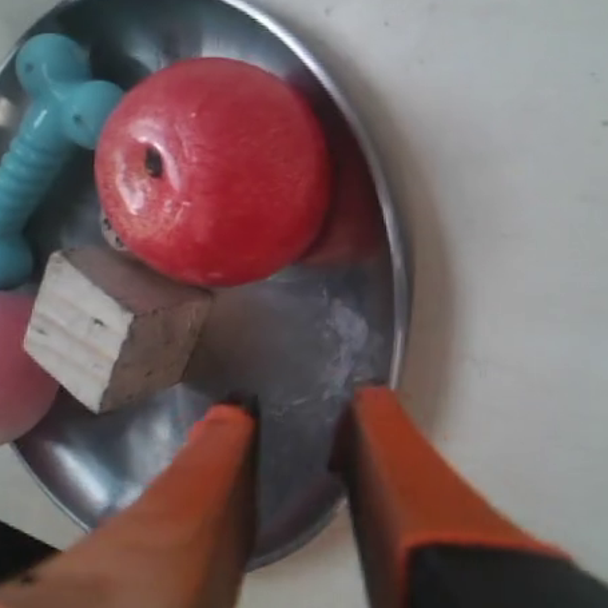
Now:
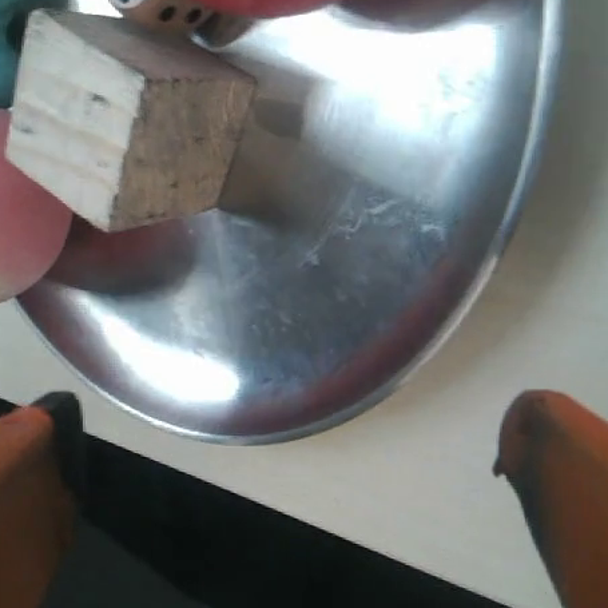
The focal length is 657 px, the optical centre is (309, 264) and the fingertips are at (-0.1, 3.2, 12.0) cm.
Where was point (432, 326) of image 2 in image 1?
[335, 491]
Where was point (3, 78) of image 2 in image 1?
[16, 267]
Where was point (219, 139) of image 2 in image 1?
[184, 338]
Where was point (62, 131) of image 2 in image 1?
[69, 338]
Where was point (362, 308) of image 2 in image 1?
[287, 472]
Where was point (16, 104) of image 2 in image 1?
[34, 312]
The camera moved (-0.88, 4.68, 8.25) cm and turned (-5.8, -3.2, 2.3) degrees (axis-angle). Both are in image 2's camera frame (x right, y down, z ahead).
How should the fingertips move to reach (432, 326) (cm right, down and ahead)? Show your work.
Match in image 1: (335, 491)
Lens distortion: small
Without the rotation = (335, 491) rotated by (5.8, 3.2, -2.3) degrees = (378, 418)
Shift in y = 418 - 326 = 92 px
Pixels from centre = 418 - 264 = 154 px
Depth = (focal length × move down - pixels from centre × move ahead) / shift = (657 × 4.68 - 154 × 8.25) / 92 = (3074.76 - 1270.5) / 92 = 1804.26 / 92 = 19.6 cm
Right of the camera = (x - centre x) × depth / focal length = (432 - 309) × 19.6 / 657 = 3.7 cm
Down from the camera = (y - centre y) × depth / focal length = (326 - 264) × 19.6 / 657 = 1.8 cm
From the fingertips = (right, down, depth) - fingertips = (3.7, 1.8, 19.6) - (-0.1, 3.2, 12.0) = (3.8, -1.4, 7.6) cm
Would the fingertips close on that exact spot? no
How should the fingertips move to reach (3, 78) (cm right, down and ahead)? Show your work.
Match in image 1: (16, 267)
Lens distortion: small
Without the rotation = (16, 267) rotated by (5.8, 3.2, -2.3) degrees = (57, 212)
Shift in y = 212 - 78 = 134 px
Pixels from centre = 212 - 264 = -52 px
Depth = (focal length × move down - pixels from centre × move ahead) / shift = (657 × 4.68 - (-52) × 8.25) / 134 = (3074.76 - (-429)) / 134 = 3503.76 / 134 = 26.1 cm
Right of the camera ≈ -12.0 cm
Down from the camera ≈ -7.3 cm
From the fingertips = (right, down, depth) - fingertips = (-12.0, -7.3, 26.1) - (-0.1, 3.2, 12.0) = (-11.9, -10.5, 14.1) cm
Would the fingertips close on that exact spot? no
